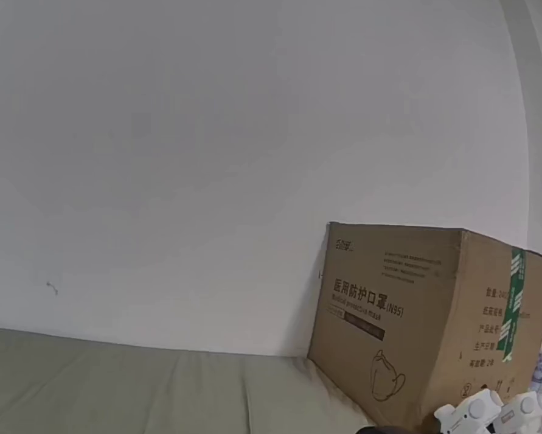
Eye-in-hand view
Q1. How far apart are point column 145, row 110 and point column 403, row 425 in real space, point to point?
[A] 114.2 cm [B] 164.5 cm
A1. A

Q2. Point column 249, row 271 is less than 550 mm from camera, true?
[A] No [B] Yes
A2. A

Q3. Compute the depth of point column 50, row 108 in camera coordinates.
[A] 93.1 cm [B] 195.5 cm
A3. A

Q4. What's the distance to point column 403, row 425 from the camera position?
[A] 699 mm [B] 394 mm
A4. A

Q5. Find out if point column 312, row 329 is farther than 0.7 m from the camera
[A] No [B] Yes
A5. B

